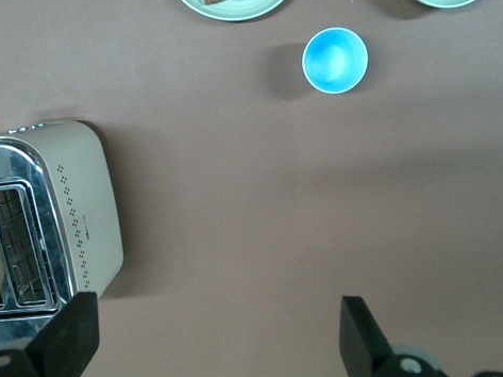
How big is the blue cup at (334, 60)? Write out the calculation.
Physical size ~ 7.8 cm
Edge pixels: (334, 28), (334, 93)
Size in the image = 93 - 28 = 65 px
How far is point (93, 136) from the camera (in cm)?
57.8
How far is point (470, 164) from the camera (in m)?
0.589
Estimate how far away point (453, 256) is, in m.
0.619
